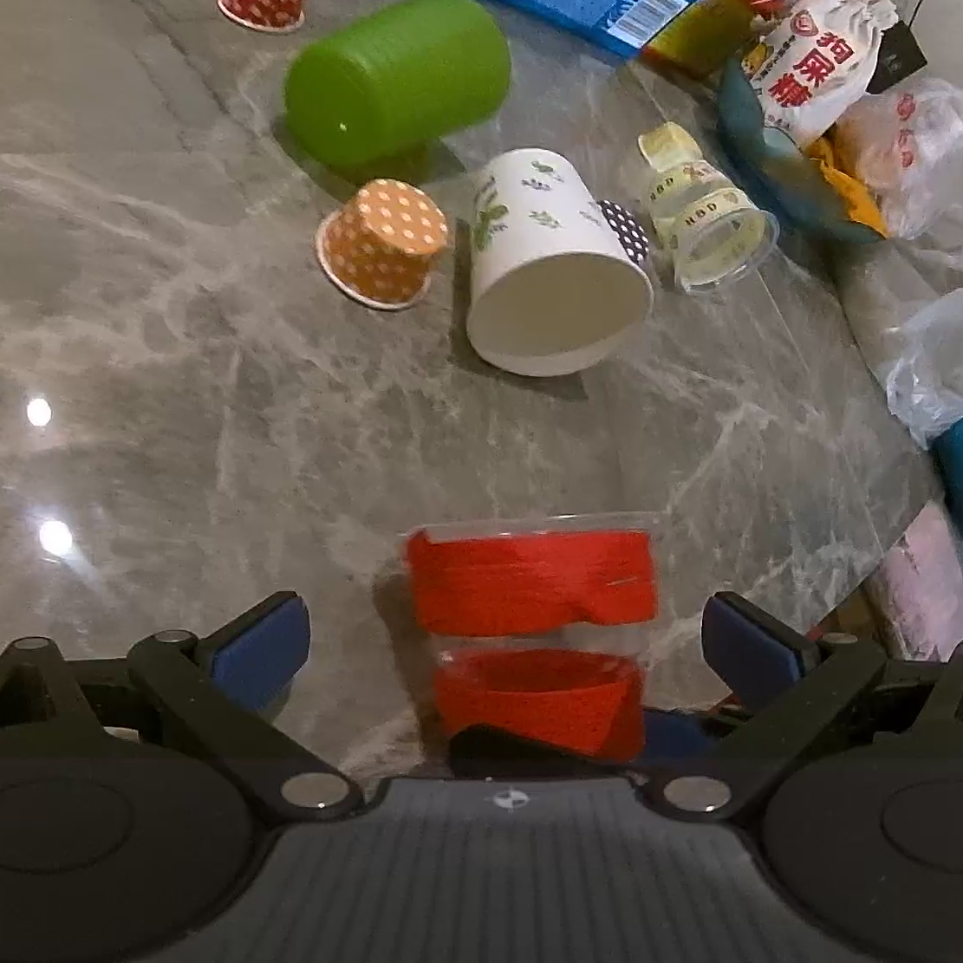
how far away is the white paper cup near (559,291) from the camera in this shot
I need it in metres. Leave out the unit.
0.231
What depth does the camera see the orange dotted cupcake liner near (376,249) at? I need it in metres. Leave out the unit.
0.220
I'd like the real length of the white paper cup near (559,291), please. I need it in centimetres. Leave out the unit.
9.0
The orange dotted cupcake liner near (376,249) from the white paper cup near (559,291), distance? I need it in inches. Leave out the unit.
2.7
